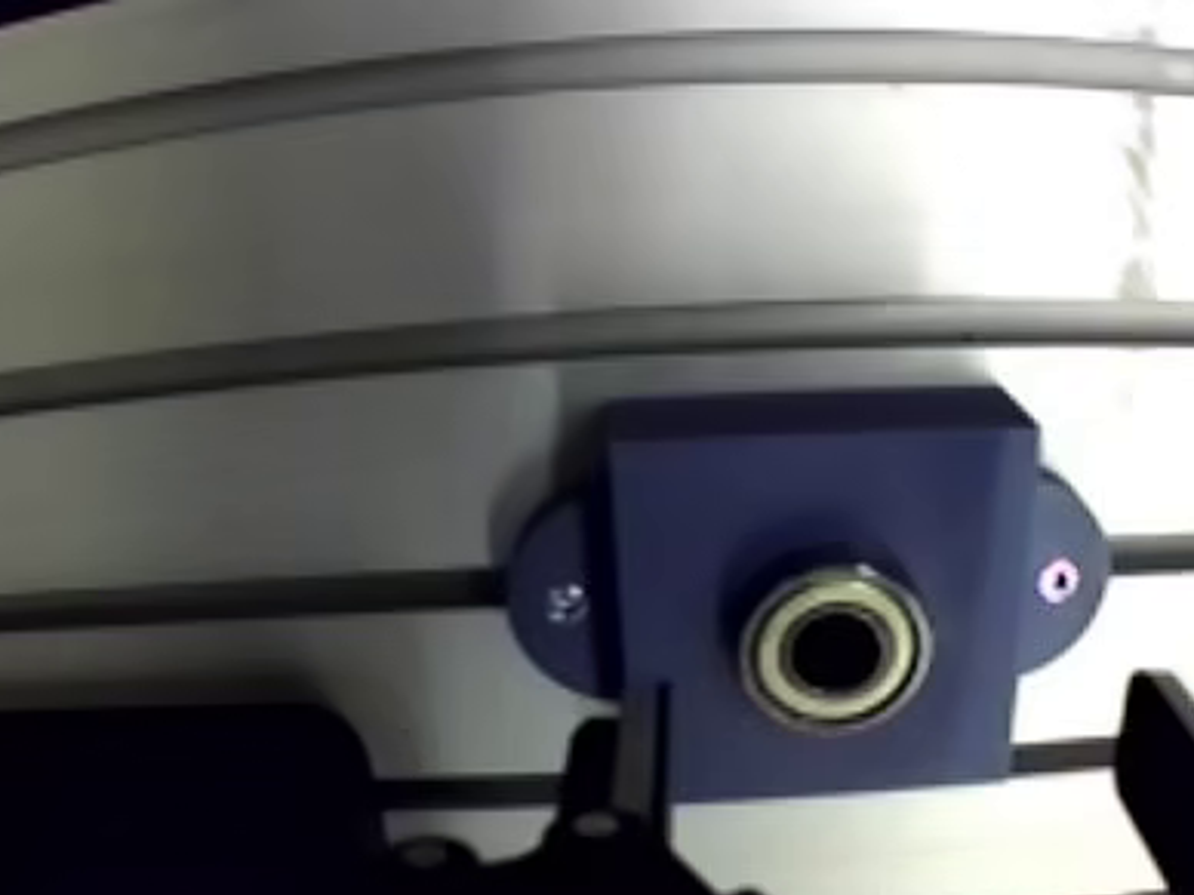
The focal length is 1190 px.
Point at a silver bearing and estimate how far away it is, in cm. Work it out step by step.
Pixel: (835, 644)
Opposite edges: (743, 648), (930, 648)
Apparent span = 930 - 743 = 187 px
True span ≈ 3.3 cm
Depth = focal length · true span / apparent span = 1190 · 3.3 / 187 = 21.0 cm
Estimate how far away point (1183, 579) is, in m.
0.240
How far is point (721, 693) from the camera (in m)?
0.216
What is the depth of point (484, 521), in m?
0.227
